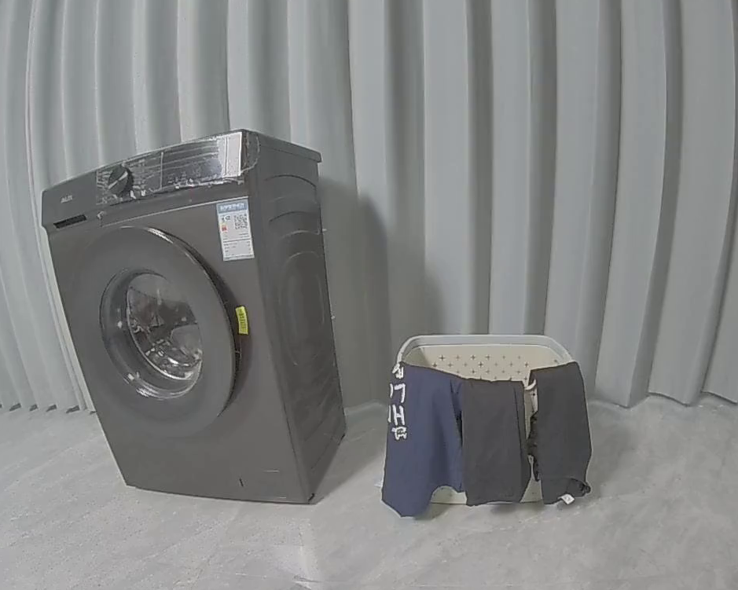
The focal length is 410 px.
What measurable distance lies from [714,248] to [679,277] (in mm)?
155

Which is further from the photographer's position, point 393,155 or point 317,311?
point 393,155

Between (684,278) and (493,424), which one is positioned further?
(684,278)

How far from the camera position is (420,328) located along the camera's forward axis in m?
1.367

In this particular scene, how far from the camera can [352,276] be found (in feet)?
4.481

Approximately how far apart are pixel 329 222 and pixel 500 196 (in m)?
0.520

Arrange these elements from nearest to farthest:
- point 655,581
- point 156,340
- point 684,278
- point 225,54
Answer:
point 655,581, point 156,340, point 684,278, point 225,54

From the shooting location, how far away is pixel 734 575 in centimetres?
48.1

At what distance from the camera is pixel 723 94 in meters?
0.961

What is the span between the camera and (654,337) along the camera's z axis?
120.3cm

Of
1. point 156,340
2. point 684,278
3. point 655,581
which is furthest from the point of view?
point 684,278

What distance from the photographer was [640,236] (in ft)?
3.680

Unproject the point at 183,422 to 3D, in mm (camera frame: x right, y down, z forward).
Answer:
(-434, 270, 892)

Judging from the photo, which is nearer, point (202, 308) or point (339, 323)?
point (202, 308)

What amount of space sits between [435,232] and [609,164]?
0.580 metres

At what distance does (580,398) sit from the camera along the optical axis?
73.2 cm

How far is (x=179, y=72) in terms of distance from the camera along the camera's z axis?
4.340 ft

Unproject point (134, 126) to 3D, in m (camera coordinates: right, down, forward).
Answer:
(-0.850, -0.636, 1.424)

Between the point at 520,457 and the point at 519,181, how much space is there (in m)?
0.806

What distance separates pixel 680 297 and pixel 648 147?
511mm

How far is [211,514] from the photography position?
93.7 centimetres

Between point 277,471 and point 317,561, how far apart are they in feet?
0.773

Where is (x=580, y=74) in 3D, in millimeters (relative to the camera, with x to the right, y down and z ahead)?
(584, -690, 1088)
